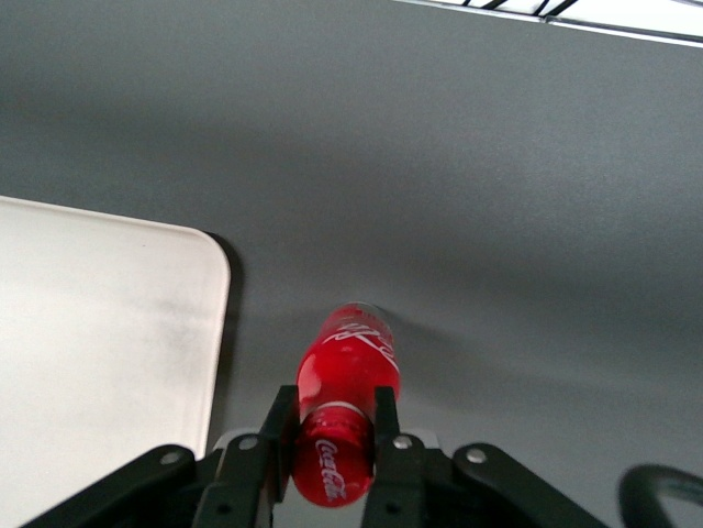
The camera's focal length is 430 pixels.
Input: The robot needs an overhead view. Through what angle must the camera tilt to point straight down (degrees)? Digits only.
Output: 4
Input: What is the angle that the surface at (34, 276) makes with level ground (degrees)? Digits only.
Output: 0
